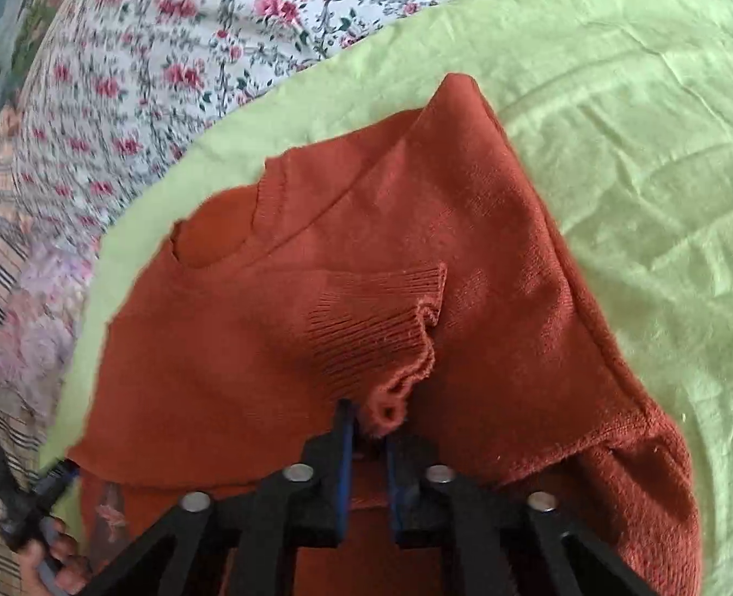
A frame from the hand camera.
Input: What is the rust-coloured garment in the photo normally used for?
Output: Keeping the upper body warm
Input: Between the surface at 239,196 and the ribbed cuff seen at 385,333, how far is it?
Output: 19.0cm
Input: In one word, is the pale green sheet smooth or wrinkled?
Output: Wrinkled
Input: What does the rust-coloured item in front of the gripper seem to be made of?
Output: Knitted fabric
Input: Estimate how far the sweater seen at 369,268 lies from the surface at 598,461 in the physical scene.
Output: 13.4cm
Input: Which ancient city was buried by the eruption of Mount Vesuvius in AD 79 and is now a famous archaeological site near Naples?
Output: The city was Pompeii.
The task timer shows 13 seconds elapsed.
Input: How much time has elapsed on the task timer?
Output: The task timer shows that 13 seconds have elapsed.
